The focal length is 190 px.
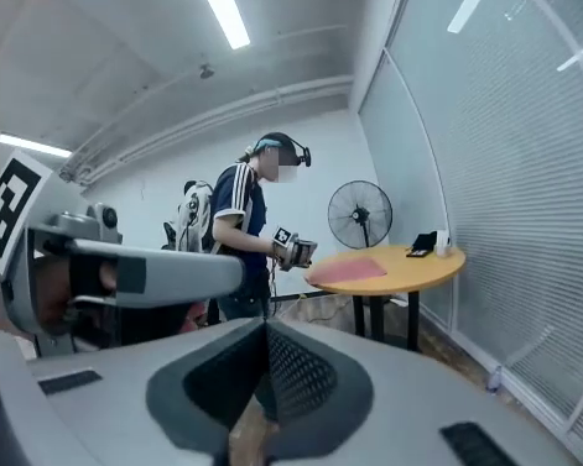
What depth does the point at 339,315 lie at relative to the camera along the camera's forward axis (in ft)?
6.436

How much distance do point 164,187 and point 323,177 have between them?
263.7cm

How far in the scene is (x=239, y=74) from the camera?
2.124 metres

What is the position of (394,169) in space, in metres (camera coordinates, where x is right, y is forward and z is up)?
(1.071, 1.770, 0.639)

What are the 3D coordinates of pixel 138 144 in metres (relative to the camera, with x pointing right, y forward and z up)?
(-2.404, 2.190, 1.425)

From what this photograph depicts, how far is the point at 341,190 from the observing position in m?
2.268

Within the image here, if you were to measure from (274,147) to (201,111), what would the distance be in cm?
261.9

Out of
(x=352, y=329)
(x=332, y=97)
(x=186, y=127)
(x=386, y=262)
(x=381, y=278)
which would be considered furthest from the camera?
(x=332, y=97)

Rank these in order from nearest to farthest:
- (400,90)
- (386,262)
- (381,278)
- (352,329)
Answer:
(381,278) < (386,262) < (400,90) < (352,329)

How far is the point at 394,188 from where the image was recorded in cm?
187.5

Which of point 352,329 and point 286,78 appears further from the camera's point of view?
point 286,78

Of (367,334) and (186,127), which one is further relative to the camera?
(186,127)

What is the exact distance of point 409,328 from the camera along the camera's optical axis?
1.175 metres

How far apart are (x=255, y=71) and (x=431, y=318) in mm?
3644

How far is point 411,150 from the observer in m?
1.374

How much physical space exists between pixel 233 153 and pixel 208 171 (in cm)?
48.2

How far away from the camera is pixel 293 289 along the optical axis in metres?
2.640

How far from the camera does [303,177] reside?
254.4 cm

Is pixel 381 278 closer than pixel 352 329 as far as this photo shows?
Yes

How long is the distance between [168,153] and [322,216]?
2.803m

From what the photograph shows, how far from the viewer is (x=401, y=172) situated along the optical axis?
5.390 feet

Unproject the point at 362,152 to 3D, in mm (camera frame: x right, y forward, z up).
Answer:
(987, 2392, 1094)

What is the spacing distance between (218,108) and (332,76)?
1692mm
